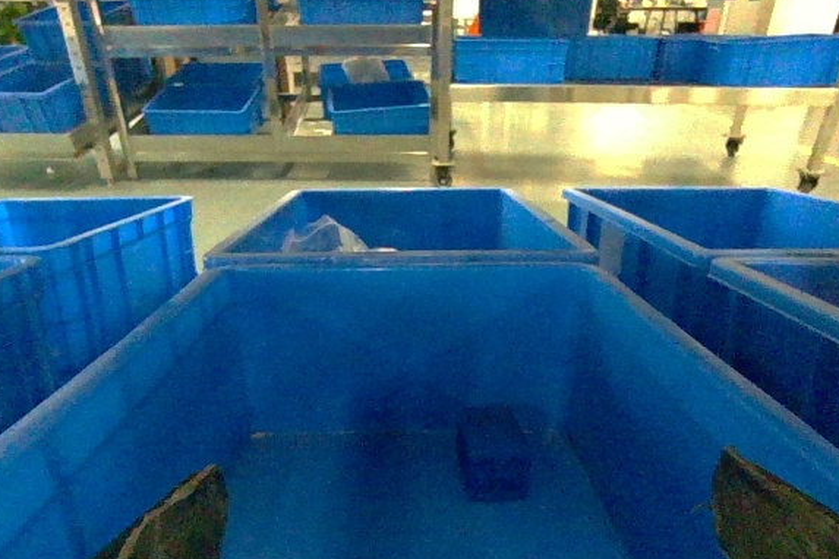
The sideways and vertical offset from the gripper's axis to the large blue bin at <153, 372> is 0.159 m left and 0.113 m down.
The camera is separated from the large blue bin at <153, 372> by 0.341 m.
